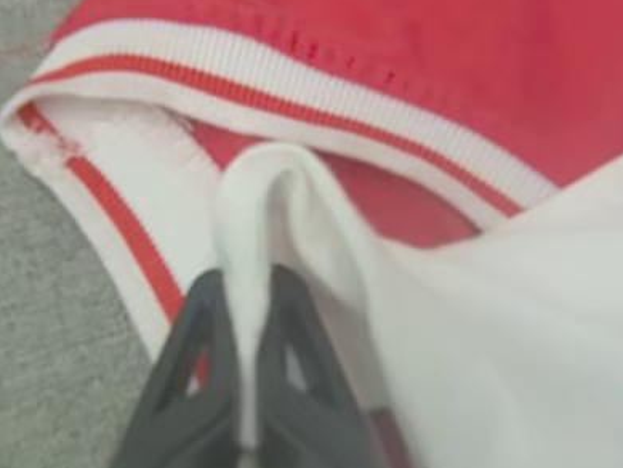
How far is the spot at pixel (151, 305) from me, looking through this camera (centimeters)? Just the number.
Answer:
11.0
Would the spot at pixel (316, 366) be more than 20 centimetres from the camera in this shot?
Answer:
no
how far apart the spot at pixel (68, 459) and the spot at pixel (309, 140)
Give it in centimeters. Just the number.
Answer:
5.8
What's the distance from my viewpoint to the spot at pixel (309, 140) (centimeters)? Just the number.
Answer:
12.1
If you measured straight from the spot at pixel (151, 305) to the spot at pixel (316, 366) with a ruler, what would you get (centimeters)? Just the number.
Answer:
3.3
Tell me the distance from the viewpoint to the spot at pixel (253, 330). Give it in centimeters. Just the number.
Answer:
9.1
